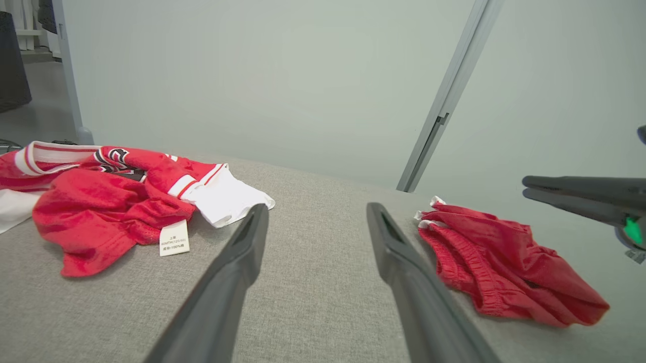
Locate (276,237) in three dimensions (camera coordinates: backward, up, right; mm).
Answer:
(-277, -69, -50)

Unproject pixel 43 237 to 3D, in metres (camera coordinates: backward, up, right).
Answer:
(-0.197, -0.052, -0.234)

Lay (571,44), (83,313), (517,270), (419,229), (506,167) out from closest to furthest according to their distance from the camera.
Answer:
(83,313) → (517,270) → (419,229) → (571,44) → (506,167)

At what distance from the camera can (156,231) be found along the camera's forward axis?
23.7 centimetres

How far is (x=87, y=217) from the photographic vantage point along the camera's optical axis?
210 millimetres

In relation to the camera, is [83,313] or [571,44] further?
[571,44]

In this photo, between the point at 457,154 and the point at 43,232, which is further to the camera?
the point at 457,154

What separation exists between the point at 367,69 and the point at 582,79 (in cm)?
59.6

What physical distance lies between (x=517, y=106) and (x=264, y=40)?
0.709 meters

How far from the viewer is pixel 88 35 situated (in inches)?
23.16

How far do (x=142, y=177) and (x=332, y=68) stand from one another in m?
0.517

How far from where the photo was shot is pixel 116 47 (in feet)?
1.989

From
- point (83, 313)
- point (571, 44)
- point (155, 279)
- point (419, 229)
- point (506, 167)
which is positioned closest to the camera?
point (83, 313)

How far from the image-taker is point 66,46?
596mm

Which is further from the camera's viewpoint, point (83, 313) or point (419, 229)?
point (419, 229)

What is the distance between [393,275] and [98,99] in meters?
0.902

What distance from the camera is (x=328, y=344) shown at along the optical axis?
19.0 centimetres

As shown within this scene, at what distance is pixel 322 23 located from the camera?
23.44 inches

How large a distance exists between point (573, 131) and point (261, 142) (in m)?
0.928

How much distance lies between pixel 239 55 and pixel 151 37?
0.219m

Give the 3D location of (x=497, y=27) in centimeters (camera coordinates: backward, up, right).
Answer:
(-60.3, 36.7, 43.7)

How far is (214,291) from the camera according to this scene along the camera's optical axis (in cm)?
6.5

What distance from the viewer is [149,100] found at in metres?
0.670
